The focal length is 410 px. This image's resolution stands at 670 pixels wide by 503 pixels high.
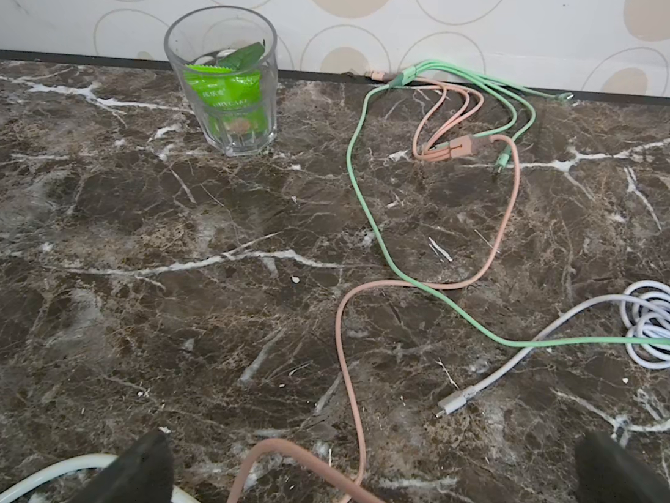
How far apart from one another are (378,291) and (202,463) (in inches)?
6.00

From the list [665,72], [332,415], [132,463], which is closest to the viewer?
[132,463]

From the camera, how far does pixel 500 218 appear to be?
347 mm

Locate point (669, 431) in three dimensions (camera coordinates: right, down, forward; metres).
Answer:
(0.227, 0.113, 0.263)

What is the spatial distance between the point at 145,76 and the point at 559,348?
0.448m

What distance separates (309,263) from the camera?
1.069 feet

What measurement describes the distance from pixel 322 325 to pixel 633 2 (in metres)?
0.436

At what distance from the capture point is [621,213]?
1.144 feet

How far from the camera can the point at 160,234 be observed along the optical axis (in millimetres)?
339

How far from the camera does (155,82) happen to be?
1.392 ft

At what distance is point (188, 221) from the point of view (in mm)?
345

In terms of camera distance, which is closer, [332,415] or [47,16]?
[332,415]

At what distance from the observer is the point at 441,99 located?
41.3 centimetres

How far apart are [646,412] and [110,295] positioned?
15.14 inches

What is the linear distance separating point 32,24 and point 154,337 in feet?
1.218

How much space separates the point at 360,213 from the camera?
1.144 ft

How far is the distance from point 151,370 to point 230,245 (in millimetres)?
98

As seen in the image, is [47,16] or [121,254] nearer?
[121,254]

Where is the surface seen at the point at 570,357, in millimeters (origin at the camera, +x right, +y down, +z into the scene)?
(172, 72, 289)

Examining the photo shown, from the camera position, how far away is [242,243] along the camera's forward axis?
1.099ft

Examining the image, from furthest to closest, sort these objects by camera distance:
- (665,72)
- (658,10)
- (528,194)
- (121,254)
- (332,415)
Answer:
1. (665,72)
2. (658,10)
3. (528,194)
4. (121,254)
5. (332,415)

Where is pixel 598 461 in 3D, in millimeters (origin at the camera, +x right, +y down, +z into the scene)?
(56, 41, 84)

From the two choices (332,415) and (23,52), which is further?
(23,52)
